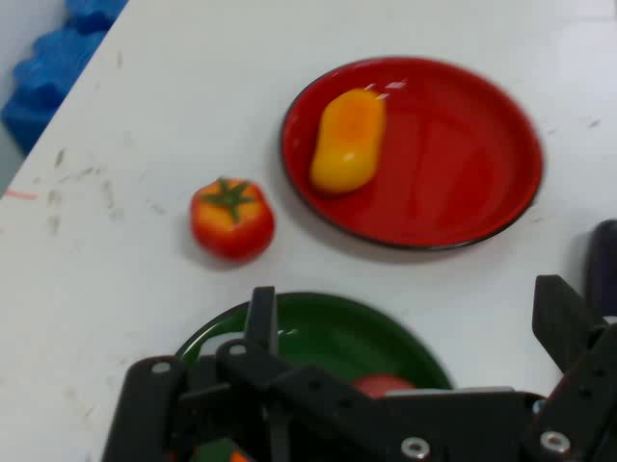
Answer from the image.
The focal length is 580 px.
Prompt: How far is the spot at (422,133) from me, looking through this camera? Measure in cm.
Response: 57.7 cm

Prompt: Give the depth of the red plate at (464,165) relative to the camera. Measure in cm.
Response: 55.0 cm

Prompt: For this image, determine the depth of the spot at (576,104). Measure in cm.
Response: 60.5 cm

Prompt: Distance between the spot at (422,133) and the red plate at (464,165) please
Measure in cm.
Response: 5.5 cm

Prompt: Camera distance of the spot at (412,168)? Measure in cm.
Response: 55.0 cm

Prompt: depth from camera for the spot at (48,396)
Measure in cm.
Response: 43.3 cm

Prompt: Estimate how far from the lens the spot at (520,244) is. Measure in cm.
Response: 50.3 cm

